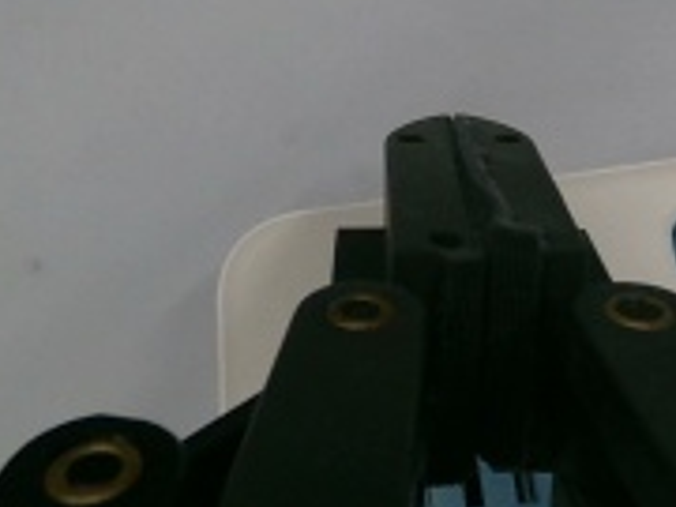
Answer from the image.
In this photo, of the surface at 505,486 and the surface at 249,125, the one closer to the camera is the surface at 505,486.
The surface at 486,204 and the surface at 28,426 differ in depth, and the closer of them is the surface at 486,204.
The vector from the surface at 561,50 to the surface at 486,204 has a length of 9.0 cm.
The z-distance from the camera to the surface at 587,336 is 7.1 cm.
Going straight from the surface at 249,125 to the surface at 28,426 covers 6.8 cm.
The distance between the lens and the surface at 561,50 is 16.0 cm.
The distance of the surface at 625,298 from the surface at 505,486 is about 3.6 cm.
